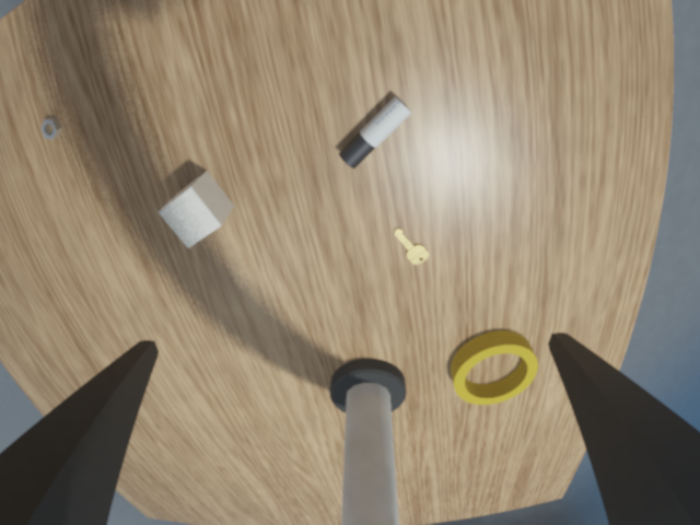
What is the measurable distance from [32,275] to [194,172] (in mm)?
288

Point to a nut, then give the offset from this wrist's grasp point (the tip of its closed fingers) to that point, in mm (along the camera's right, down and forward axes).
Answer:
[55, 126], offset (-282, -149, 208)

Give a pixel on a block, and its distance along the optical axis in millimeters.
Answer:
(197, 210), 308 millimeters

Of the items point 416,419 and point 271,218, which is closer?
point 271,218

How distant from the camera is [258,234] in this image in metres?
0.365

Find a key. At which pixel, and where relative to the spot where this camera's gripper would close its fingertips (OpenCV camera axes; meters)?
(411, 248), offset (0.056, -0.032, 0.278)

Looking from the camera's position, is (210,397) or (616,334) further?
(210,397)

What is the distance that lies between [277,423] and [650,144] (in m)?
0.557

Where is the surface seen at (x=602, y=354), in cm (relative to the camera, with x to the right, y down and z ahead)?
(32.8, 12.1, 44.3)

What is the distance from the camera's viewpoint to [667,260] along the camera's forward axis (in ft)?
4.442

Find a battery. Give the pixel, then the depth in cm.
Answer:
(374, 132), 29.6 cm

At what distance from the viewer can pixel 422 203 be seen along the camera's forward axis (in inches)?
13.61

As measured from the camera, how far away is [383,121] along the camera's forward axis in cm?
29.2

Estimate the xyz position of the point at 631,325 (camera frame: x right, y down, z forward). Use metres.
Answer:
(0.356, 0.080, 0.417)

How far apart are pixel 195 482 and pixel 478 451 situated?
509 mm

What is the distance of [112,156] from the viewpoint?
0.324 m

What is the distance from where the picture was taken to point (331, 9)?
10.34 inches

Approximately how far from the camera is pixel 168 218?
0.312m

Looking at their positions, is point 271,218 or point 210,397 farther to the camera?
point 210,397

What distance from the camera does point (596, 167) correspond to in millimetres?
319

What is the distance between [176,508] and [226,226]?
729 millimetres
